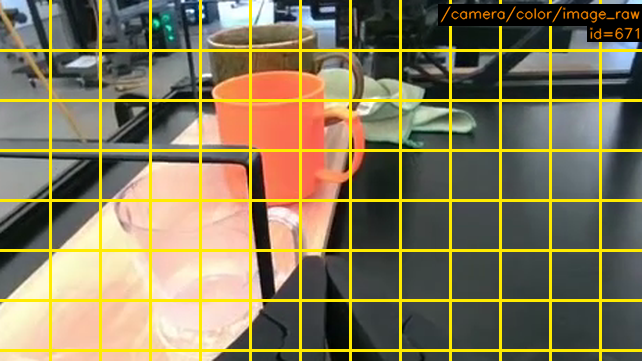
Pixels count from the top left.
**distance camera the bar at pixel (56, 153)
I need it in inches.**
Roughly 5.5 inches from the viewpoint.

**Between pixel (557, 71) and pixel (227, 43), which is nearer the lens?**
Should be pixel (227, 43).

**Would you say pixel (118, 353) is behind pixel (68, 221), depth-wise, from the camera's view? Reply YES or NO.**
NO

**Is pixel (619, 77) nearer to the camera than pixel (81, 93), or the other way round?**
Pixel (619, 77) is closer to the camera.

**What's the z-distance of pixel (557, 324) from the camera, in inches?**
It's 11.8 inches away.

